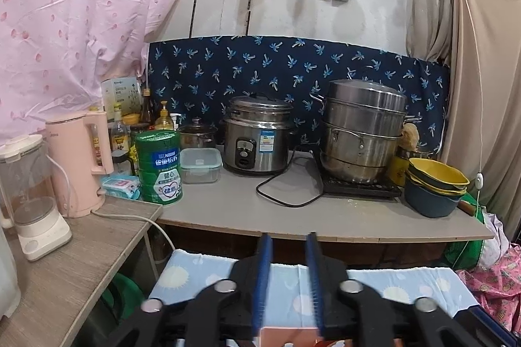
> When pixel columns are numbered from the right, which object has the smaller column index, the rice cooker or the pink kettle?
the rice cooker
> If this photo were mirrored horizontally, would the pink kettle appear to the right or left of the rice cooker?
right
> Would the part of the blue patterned cloth at <400, 288> be in the half of this photo touching the neighbouring image if the neighbour went on the left?
no
